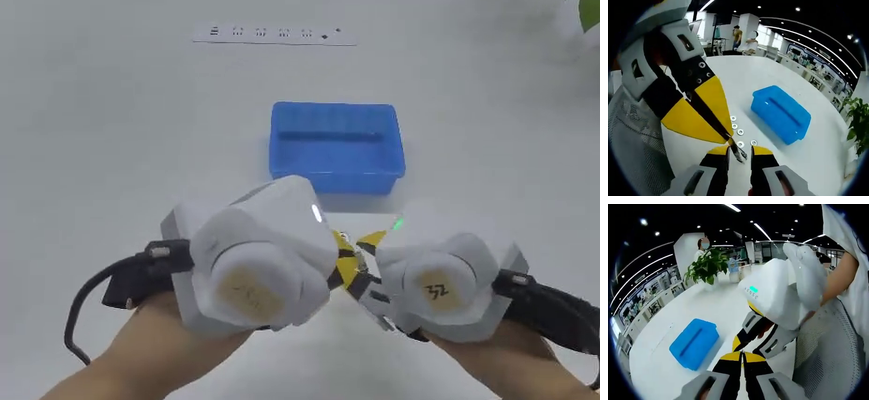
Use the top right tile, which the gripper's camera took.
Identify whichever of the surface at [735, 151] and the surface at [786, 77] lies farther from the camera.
the surface at [786, 77]

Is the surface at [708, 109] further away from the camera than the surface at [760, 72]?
no

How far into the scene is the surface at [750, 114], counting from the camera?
9.3 in

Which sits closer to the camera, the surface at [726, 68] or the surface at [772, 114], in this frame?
the surface at [772, 114]

